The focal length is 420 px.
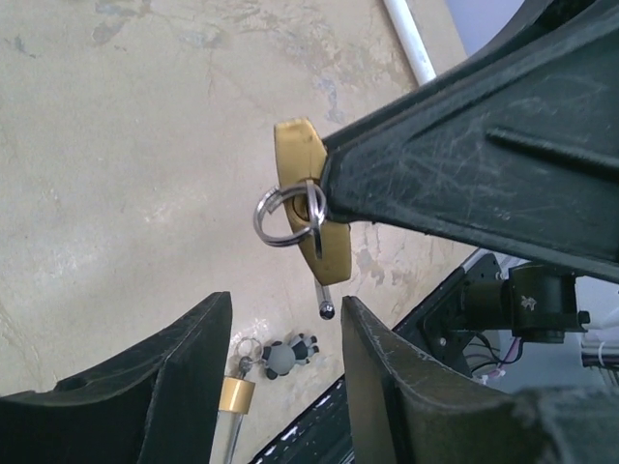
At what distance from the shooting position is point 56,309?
282 millimetres

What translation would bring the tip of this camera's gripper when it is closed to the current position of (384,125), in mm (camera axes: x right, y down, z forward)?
(26, -50, -51)

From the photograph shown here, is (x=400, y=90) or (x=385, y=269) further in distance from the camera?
(x=400, y=90)

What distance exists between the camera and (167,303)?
328mm

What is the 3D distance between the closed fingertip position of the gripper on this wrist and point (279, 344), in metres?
0.236

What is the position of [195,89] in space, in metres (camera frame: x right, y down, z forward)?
(-0.103, -0.129, 0.377)

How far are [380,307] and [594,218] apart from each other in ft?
1.236

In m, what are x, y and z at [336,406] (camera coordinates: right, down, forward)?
(0.026, 0.171, 0.404)

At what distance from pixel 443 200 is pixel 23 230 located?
0.947ft

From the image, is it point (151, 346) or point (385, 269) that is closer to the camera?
point (151, 346)

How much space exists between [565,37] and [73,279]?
310 mm

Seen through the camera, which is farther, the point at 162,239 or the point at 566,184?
the point at 162,239

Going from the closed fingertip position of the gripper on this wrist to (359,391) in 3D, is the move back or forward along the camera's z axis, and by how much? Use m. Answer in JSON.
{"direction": "back", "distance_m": 0.056}

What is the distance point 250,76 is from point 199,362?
368 mm

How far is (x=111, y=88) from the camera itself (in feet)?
1.086

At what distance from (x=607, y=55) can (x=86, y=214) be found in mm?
315

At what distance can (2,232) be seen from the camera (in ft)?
0.890

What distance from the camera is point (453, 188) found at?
101 millimetres

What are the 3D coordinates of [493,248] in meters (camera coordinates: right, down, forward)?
(0.044, 0.004, 0.100)

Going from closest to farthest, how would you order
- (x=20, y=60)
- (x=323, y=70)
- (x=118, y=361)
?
(x=118, y=361), (x=20, y=60), (x=323, y=70)

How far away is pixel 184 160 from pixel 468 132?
0.300 m

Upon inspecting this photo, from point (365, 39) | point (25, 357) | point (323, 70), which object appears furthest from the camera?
point (365, 39)

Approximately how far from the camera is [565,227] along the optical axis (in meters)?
0.104

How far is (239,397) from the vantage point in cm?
33.8

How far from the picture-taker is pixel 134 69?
1.134 ft

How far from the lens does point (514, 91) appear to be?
0.320ft

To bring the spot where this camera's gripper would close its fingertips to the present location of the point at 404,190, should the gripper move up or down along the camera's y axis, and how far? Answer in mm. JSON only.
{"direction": "up", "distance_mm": 35}
